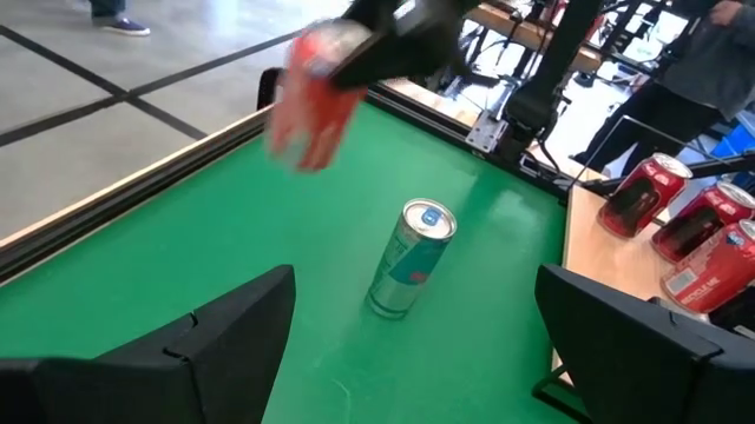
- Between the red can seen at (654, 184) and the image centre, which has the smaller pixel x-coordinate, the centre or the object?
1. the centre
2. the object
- 1
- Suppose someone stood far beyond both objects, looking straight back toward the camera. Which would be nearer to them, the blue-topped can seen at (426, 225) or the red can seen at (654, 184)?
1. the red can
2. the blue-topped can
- 1
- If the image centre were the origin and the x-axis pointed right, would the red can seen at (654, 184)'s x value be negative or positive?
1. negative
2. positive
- 2
